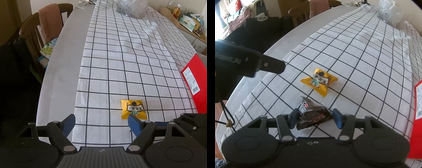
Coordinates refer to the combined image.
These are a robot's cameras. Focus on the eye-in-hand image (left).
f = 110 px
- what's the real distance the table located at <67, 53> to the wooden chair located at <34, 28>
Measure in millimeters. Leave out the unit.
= 387
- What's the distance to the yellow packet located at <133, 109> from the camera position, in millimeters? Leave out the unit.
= 221
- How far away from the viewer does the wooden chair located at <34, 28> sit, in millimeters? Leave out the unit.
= 472
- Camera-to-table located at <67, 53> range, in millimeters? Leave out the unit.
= 321
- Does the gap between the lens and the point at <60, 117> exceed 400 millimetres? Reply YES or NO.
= NO
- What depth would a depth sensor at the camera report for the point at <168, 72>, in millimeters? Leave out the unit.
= 341
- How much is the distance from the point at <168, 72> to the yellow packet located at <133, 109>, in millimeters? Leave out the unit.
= 225
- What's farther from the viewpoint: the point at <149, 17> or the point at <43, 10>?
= point at <149, 17>
